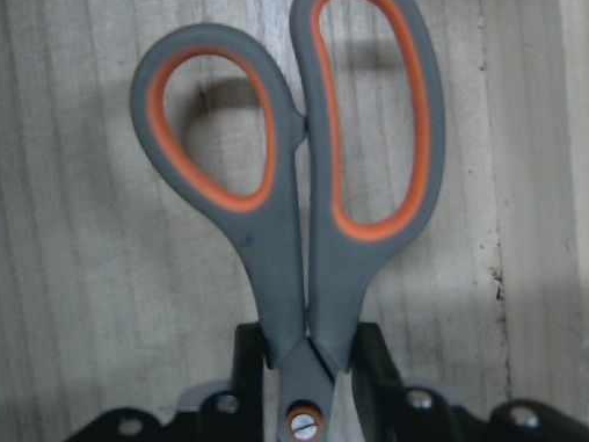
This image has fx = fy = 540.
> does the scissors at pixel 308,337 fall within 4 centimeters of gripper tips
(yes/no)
yes
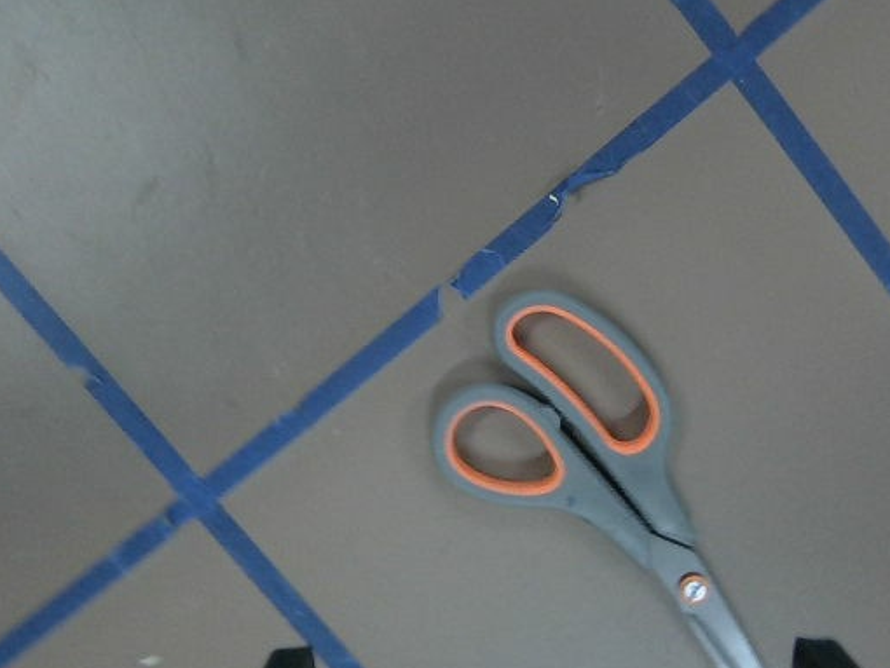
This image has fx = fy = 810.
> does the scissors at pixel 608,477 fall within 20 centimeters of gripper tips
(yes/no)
yes
